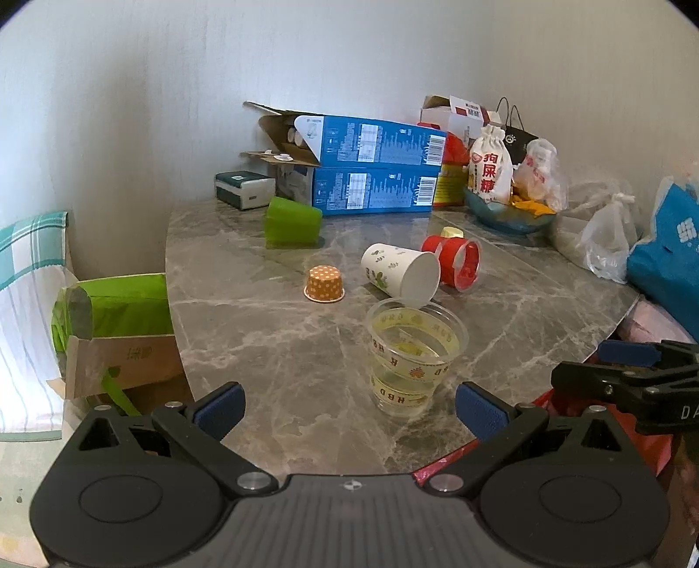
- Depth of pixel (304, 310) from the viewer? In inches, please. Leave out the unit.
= 14.3
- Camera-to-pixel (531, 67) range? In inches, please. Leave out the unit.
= 31.6
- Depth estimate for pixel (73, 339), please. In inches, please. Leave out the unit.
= 12.4
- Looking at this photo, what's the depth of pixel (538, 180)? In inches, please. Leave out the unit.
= 24.1
